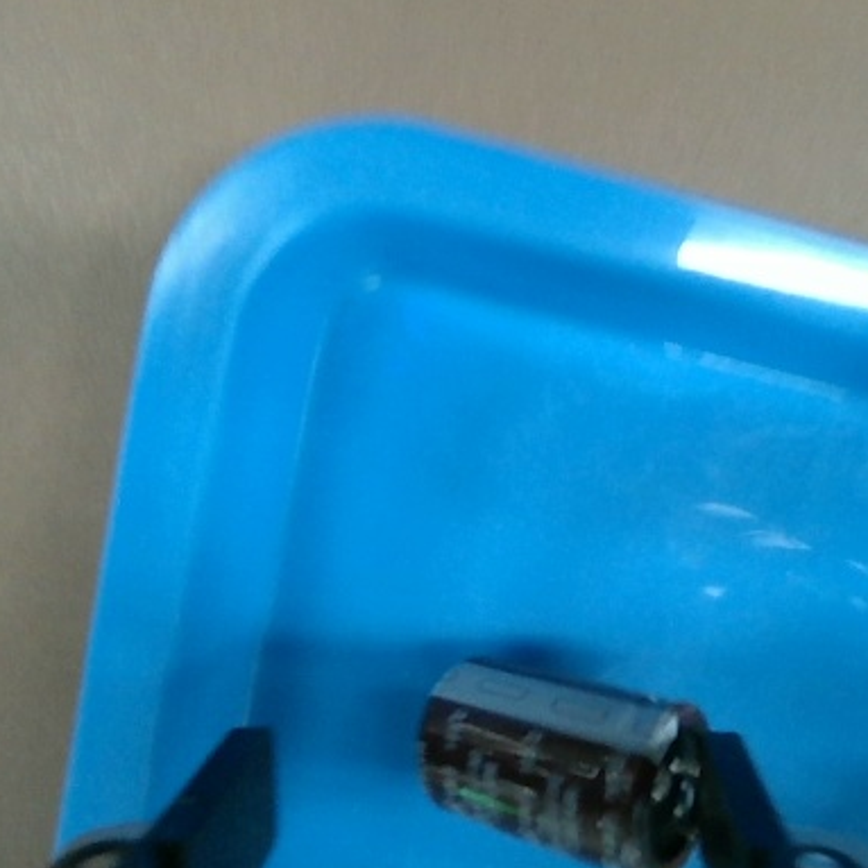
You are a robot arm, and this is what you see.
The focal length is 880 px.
Prompt: Up or down from the gripper's aim in the wrist cam: how far to the capacitor @ x=560, y=773?
Response: Up by 15 mm

Prompt: I'd like the distance from the camera to the capacitor @ x=560, y=773.
Response: 140 mm

Prompt: Compute the lateral displacement of the capacitor @ x=560, y=773 from the center of the fingertips.
Response: Right by 14 mm

